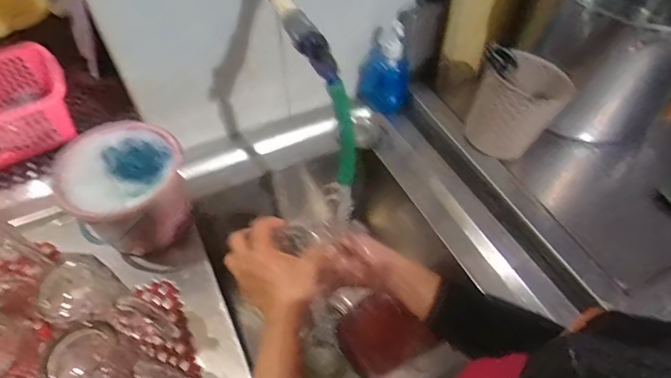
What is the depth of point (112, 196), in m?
0.582
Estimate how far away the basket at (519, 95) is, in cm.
75.9
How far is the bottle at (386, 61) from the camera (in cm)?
83.4
